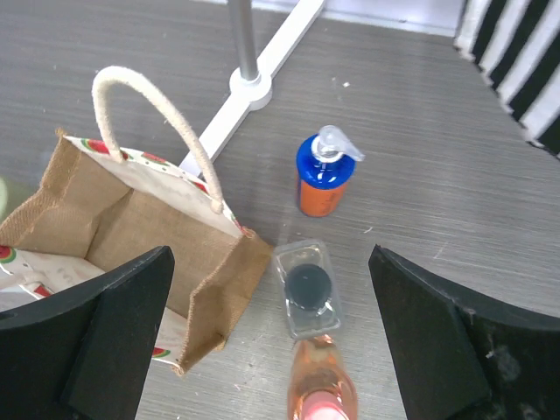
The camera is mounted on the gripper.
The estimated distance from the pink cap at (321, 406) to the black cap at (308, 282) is 81 mm.
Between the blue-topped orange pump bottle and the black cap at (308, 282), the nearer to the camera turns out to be the black cap.
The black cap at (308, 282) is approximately 33 mm in width.
